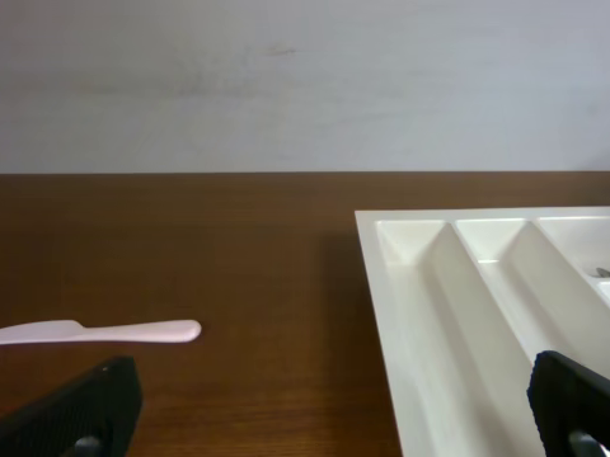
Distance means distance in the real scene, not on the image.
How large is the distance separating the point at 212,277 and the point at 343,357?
0.16 metres

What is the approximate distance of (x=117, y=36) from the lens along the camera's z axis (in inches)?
20.91

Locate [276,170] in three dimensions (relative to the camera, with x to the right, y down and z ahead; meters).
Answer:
(-0.041, -0.085, 0.613)

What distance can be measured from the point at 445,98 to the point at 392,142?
0.309 ft

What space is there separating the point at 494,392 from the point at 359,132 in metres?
0.40

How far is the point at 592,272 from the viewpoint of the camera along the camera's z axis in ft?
1.28

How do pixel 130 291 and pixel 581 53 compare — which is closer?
pixel 130 291

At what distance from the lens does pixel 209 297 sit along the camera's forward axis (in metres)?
0.38

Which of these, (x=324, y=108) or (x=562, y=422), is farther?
(x=324, y=108)

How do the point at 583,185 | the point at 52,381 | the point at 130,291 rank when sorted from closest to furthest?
the point at 52,381
the point at 130,291
the point at 583,185

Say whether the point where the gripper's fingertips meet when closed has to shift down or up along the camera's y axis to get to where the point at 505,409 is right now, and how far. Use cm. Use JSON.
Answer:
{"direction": "down", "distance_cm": 8.9}

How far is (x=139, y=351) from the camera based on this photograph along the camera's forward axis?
12.99 inches

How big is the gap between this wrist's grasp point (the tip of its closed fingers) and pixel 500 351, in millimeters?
233

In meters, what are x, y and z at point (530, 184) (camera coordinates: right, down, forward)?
(0.322, -0.063, 0.563)

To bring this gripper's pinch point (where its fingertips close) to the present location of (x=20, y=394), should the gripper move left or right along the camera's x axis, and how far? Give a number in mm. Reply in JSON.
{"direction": "left", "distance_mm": 203}

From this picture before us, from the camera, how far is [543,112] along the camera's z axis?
0.56m

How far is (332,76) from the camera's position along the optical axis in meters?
0.55

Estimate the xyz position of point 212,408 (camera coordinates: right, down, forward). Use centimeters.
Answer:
(-6.2, 12.2, 28.4)

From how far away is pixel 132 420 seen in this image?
0.315 ft

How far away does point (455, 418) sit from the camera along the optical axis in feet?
0.89

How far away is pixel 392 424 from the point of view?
0.864 ft

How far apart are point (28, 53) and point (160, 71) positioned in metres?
0.16

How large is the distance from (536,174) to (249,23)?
0.46 m

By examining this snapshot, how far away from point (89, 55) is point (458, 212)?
0.49m

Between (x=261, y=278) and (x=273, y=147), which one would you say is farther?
(x=273, y=147)

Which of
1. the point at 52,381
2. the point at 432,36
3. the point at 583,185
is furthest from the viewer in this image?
the point at 583,185

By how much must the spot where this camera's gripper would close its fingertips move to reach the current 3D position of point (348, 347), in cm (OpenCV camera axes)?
(2.8, 6.0, 23.1)
